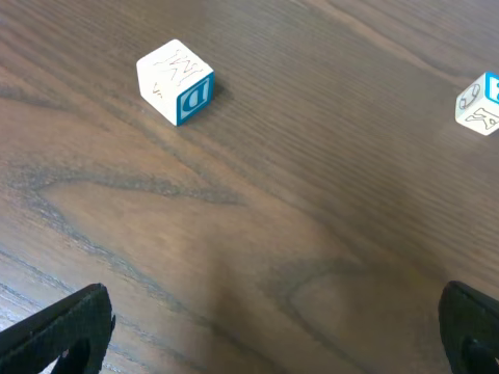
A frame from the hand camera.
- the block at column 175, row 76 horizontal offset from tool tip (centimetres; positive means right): -5
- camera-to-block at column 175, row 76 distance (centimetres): 18
